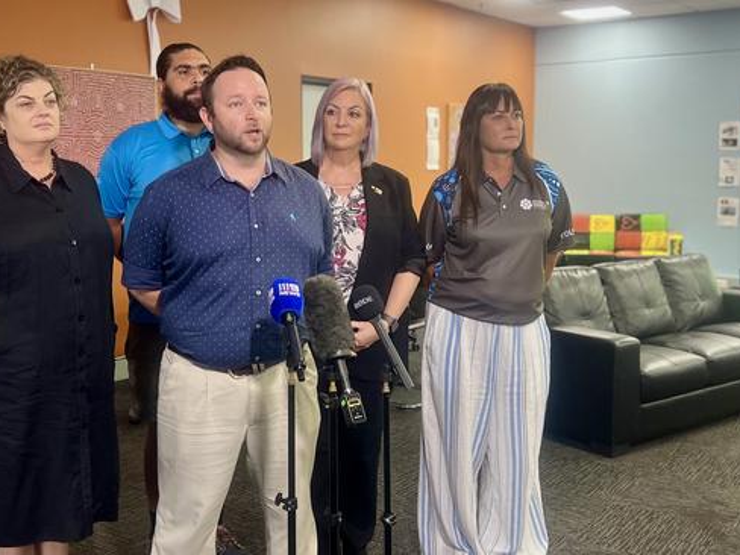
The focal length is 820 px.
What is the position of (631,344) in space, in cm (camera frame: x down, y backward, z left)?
(33, -399, -127)

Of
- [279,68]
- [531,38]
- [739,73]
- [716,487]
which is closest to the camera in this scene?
[716,487]

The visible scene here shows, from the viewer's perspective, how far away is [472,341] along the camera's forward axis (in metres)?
2.51

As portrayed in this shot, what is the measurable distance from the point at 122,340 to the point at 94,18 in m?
1.98

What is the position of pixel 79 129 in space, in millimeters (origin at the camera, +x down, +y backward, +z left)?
(-870, -4778, 1708)

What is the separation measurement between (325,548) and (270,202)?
116 centimetres

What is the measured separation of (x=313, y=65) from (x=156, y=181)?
474cm

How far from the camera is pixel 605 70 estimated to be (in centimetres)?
840

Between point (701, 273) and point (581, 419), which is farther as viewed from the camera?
point (701, 273)

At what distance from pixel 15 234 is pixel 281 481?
0.87 metres

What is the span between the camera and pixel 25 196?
197 centimetres

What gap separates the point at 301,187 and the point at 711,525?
7.45 ft

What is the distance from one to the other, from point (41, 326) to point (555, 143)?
761 centimetres

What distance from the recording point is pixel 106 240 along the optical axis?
7.03ft

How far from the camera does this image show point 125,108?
5047 millimetres

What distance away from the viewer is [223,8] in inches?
222

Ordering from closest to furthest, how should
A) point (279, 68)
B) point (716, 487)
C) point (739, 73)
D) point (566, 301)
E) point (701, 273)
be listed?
1. point (716, 487)
2. point (566, 301)
3. point (701, 273)
4. point (279, 68)
5. point (739, 73)

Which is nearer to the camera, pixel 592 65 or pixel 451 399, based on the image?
pixel 451 399

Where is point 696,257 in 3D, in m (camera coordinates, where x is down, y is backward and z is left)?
(-0.13, -5.29, -2.10)

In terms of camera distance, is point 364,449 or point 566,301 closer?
point 364,449

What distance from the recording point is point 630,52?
821cm

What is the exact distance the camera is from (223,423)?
6.28ft

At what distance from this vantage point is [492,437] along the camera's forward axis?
8.39 feet
